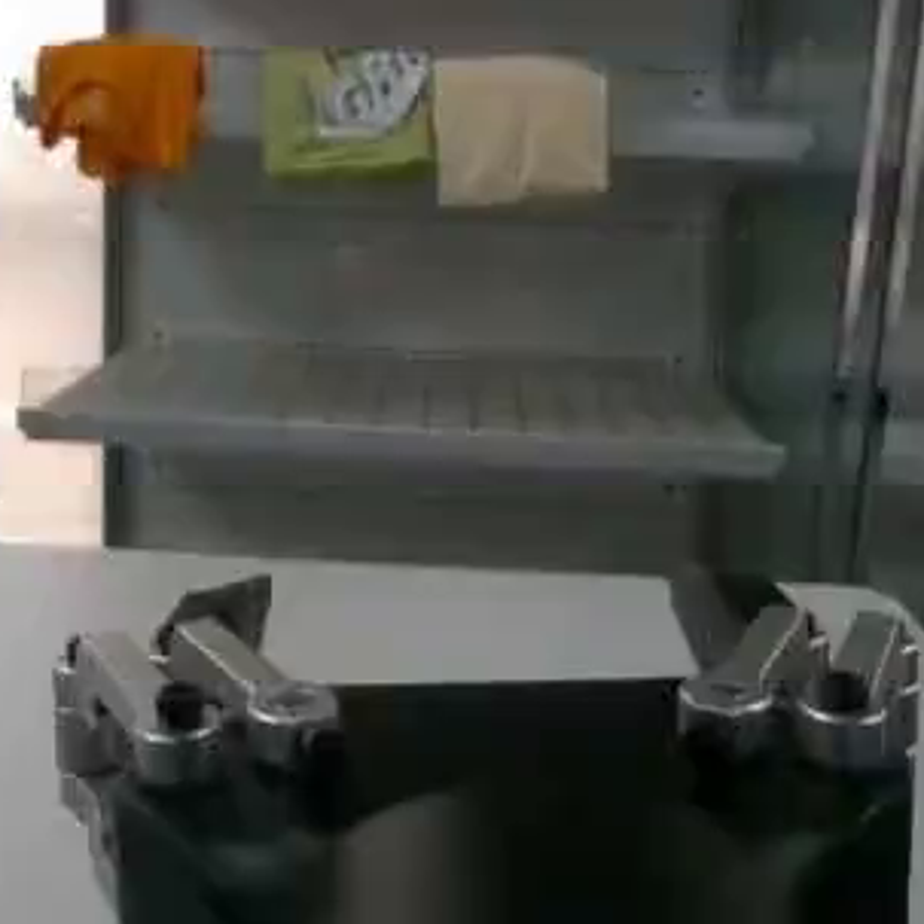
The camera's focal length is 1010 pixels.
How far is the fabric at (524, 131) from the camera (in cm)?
110.5
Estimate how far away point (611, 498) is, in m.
1.53
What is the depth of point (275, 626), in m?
0.56
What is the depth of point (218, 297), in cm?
153.4
